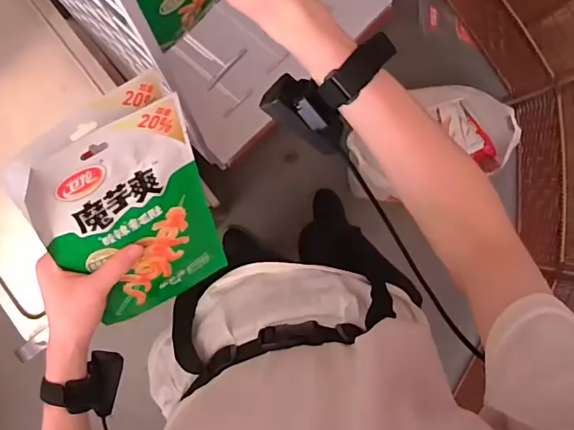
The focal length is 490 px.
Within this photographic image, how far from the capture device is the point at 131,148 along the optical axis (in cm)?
37.3

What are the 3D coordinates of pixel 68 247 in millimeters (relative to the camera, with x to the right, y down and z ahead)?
(-189, 31, 396)

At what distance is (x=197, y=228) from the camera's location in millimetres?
481

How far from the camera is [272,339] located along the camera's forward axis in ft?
1.470

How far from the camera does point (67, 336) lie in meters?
0.406

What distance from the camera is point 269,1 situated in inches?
12.84

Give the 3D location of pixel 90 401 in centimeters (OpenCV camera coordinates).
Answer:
(-19.1, 19.9, 44.8)

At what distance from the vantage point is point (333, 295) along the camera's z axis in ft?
1.656

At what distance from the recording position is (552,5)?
1.001 meters

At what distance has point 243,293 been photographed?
522 millimetres

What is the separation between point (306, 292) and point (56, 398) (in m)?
0.275

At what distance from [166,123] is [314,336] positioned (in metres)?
0.234

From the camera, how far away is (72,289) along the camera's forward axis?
398 mm

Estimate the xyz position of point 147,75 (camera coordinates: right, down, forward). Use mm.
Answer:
(-114, -117, 382)
